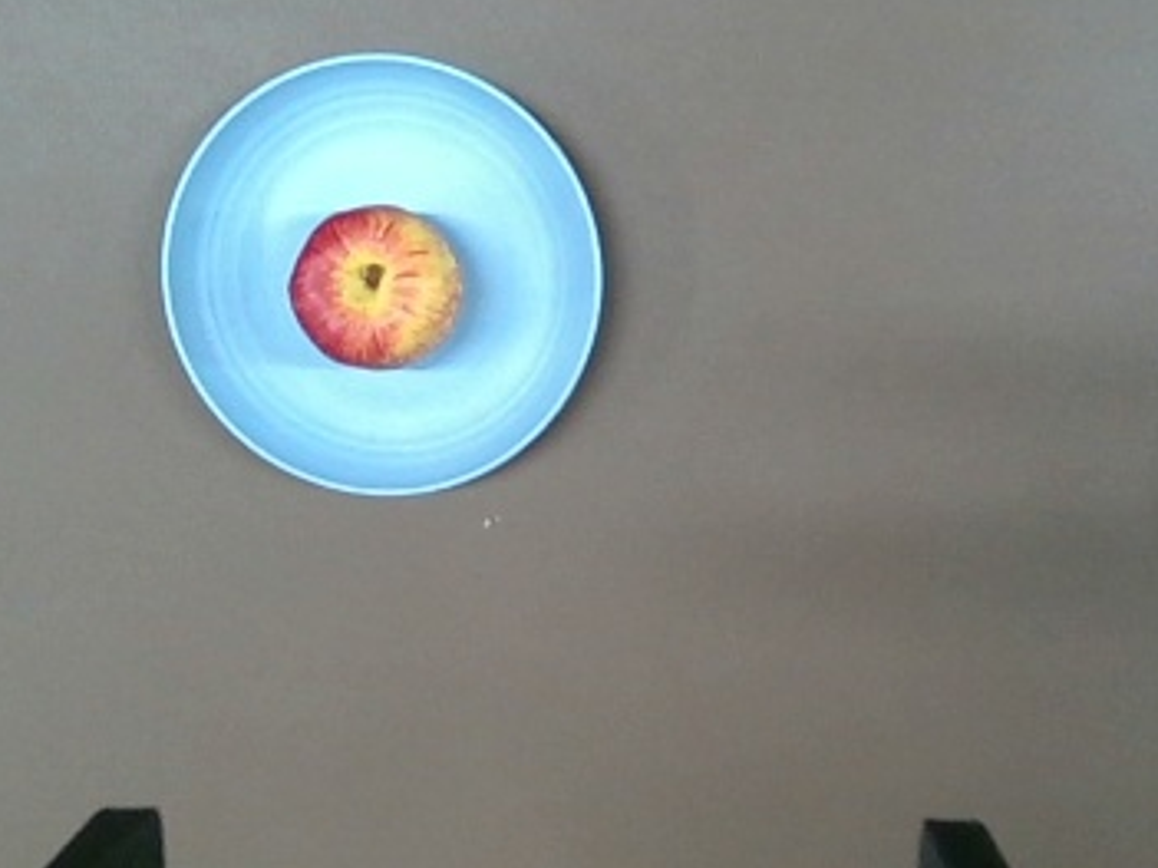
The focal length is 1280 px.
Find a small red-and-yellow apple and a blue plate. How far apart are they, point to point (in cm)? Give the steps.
Small red-and-yellow apple: at (374, 278), depth ~ 53.8 cm
Blue plate: at (354, 130), depth ~ 57.9 cm
Offset across the image ~ 7.4 cm
Depth offset = 57.9 - 53.8 = 4.1 cm
Distance = sqrt(offset across the image**2 + depth offset**2) = sqrt(7.4**2 + 4.1**2) = 8.5 cm
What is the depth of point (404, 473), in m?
0.595
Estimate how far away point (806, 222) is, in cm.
59.4
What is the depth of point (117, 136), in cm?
58.9
